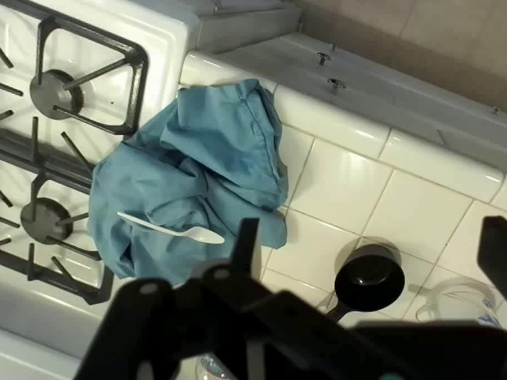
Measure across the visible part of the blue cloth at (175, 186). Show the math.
Physical size ~ 28.1 cm
Opposite edges: (89, 197), (286, 172)
Size in the image = sqrt((286 - 89)**2 + (197 - 172)**2) = 199 px
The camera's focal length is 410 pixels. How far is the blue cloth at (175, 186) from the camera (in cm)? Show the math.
Distance = focal length * physical size / size in the image = 410 * 28.1 / 199 = 57.9 cm
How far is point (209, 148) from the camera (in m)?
0.529
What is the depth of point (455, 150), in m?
0.594
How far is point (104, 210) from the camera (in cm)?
56.7
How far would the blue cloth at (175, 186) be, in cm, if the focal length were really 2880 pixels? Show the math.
Distance = focal length * physical size / size in the image = 2880 * 28.1 / 199 = 406.7 cm
